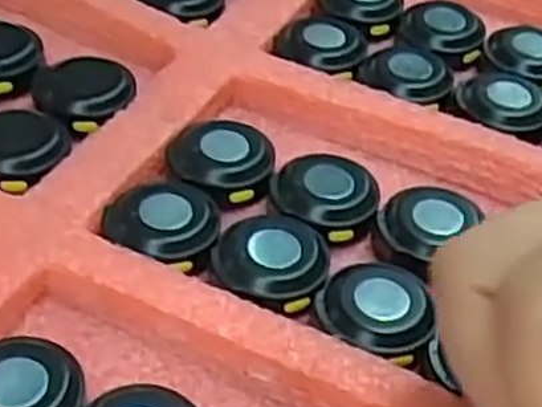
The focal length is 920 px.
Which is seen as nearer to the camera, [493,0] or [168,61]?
[168,61]

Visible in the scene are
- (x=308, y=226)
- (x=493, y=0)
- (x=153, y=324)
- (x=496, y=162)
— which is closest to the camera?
(x=153, y=324)

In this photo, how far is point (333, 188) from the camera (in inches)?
10.13

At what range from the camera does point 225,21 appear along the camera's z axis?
0.313 metres

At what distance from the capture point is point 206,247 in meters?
0.239

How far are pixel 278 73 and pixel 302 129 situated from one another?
0.019 m

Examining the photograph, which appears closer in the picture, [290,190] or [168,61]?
[290,190]

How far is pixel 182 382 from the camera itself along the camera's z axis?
0.219m

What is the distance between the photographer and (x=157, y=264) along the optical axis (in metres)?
0.231

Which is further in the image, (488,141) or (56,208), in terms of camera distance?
(488,141)

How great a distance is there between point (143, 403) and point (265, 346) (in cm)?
3.2

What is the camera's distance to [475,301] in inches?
6.93

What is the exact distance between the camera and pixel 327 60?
30.2 cm

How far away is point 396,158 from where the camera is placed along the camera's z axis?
281 millimetres

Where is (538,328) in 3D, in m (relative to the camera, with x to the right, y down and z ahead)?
(0.045, 0.021, 0.153)

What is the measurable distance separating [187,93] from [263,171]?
0.126 feet

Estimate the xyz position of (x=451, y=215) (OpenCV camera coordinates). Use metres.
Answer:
(0.049, 0.003, 0.252)

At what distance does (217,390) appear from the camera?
218mm

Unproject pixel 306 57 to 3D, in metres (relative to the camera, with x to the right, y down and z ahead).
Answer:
(0.012, -0.048, 0.306)

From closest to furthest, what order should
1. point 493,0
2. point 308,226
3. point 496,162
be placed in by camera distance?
point 308,226
point 496,162
point 493,0

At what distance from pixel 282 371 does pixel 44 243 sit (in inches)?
2.73

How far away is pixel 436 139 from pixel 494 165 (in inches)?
0.75

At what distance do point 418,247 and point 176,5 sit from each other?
127 millimetres
